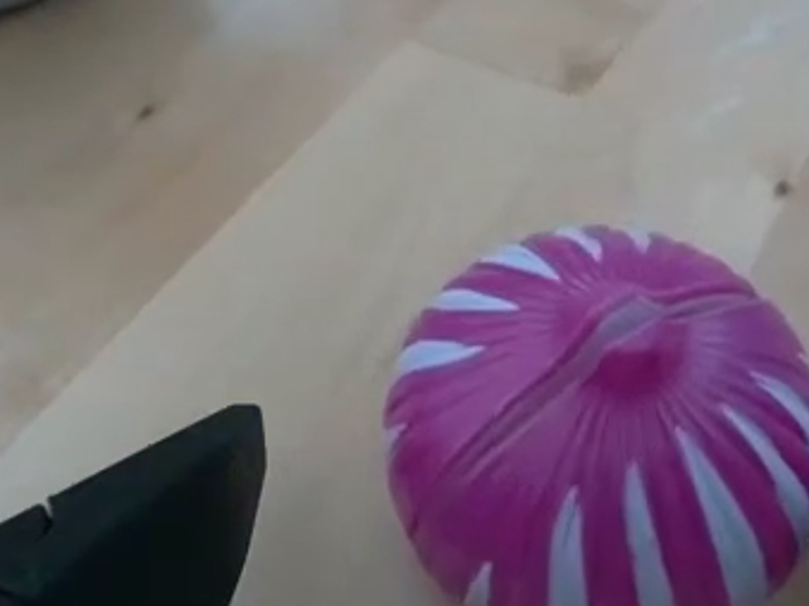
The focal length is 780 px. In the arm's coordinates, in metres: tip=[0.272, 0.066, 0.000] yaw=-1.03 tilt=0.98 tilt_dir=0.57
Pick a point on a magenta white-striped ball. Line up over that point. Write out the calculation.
Magenta white-striped ball: at (607, 442)
Spot straight below the gripper: (533, 444)
Gap right in the image ≈ 0.006 m
Gap up in the image ≈ -0.013 m
Image right, in the arm's axes = (cos(yaw), sin(yaw)) = (cos(-1.03), sin(-1.03)) = (0.515, -0.857)
Image up, in the arm's axes = (-sin(yaw), cos(yaw)) = (0.857, 0.515)
Move = gap right × image right + gap up × image up = 0.006 × (0.515, -0.857) + (-0.013) × (0.857, 0.515) = (-0.008, -0.012) m
New position = tip + move = (0.272, 0.066) + (-0.008, -0.012) = (0.264, 0.054) m
Length of the move = √((-0.008)² + (-0.012)²) = 0.014 m
Lined up already (within 0.02 m)? 0.014 < 0.02, so yes
